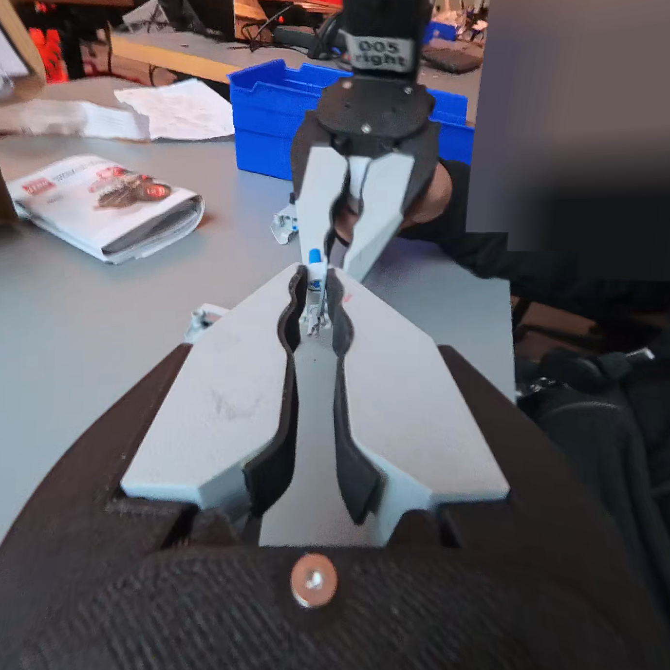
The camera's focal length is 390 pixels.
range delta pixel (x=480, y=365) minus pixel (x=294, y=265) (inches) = 6.0
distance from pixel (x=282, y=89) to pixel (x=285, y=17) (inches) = 104.5
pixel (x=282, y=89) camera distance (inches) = 15.3
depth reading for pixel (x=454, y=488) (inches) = 2.7
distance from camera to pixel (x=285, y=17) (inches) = 92.1
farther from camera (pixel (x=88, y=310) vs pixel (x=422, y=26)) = pixel (x=88, y=310)
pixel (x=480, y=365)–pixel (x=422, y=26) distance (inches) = 8.2
